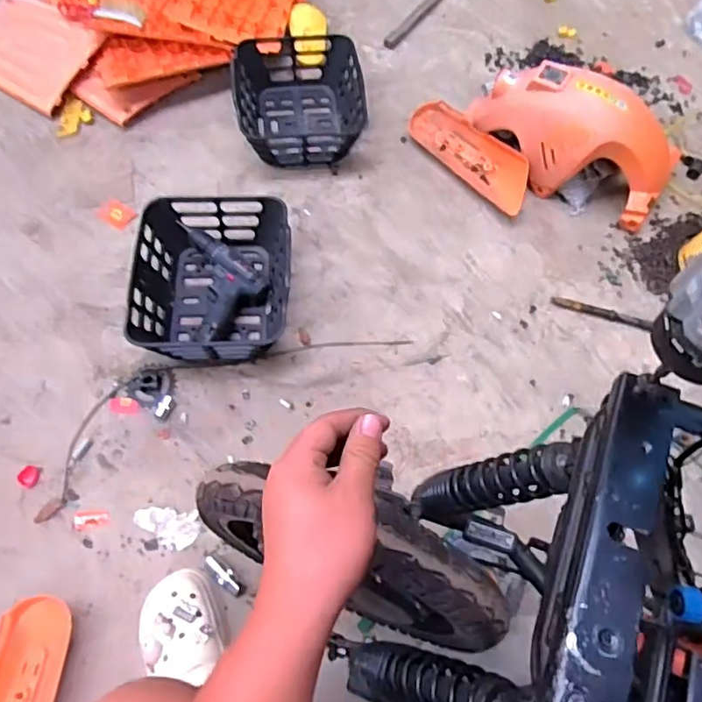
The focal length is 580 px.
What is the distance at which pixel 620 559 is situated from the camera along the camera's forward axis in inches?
12.01

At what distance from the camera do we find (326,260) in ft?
3.893

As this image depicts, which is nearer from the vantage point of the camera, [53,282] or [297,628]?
[297,628]

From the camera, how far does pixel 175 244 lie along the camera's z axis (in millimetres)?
1137

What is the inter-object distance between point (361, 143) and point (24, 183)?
0.758 meters

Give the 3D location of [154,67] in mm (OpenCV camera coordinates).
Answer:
(-468, -676, 1392)

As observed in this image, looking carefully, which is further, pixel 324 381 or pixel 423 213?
pixel 423 213

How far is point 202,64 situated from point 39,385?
86.9cm

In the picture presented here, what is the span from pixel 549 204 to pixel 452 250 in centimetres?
26.6

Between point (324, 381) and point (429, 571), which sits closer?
point (429, 571)

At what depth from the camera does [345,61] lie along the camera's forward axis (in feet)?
4.524

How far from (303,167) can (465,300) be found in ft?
1.594

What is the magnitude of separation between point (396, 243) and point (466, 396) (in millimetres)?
370

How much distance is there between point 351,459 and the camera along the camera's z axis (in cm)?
36.1

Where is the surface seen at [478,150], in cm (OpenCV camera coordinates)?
(29.0, -45.5, 133.7)

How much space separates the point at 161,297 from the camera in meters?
1.089

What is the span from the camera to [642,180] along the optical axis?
119.2 cm

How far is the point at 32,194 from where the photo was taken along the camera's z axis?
1.263 m

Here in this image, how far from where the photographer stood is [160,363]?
1046 millimetres

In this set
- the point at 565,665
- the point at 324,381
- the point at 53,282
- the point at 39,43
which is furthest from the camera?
the point at 39,43

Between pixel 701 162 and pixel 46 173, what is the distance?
148.8 centimetres

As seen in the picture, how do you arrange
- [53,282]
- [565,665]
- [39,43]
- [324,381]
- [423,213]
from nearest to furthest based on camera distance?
[565,665], [324,381], [53,282], [423,213], [39,43]

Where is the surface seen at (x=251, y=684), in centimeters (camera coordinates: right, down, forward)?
(-5.0, 16.8, 28.6)
